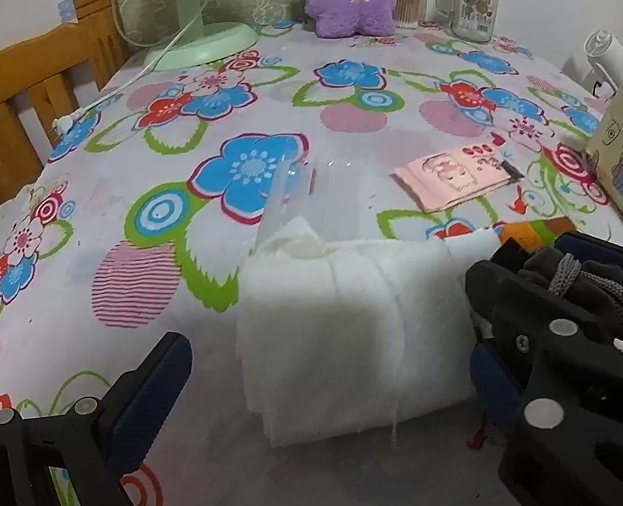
What's the distance to the spot at (180, 240) from the camera position? Round it.
about 0.18 meters
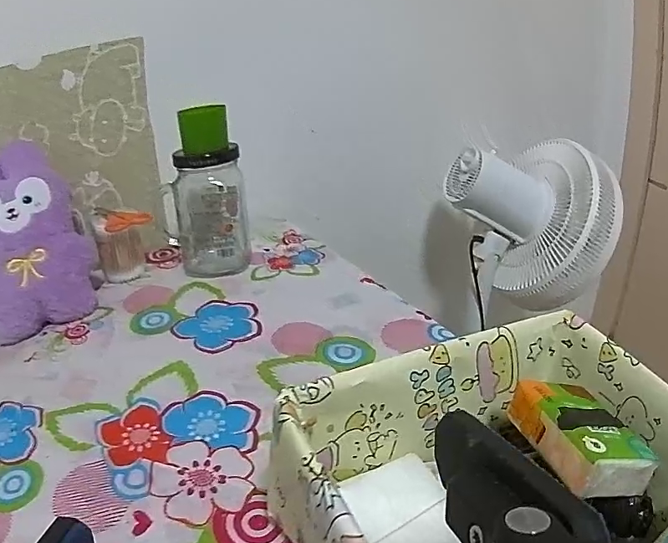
What's the distance to the spot at (132, 7) from the camera position? Round it.
about 0.53 meters
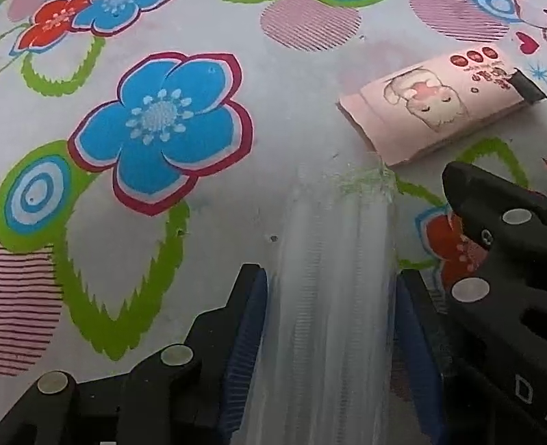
What's the distance to the spot at (58, 409) from the camera position? Round it.
about 0.07 meters
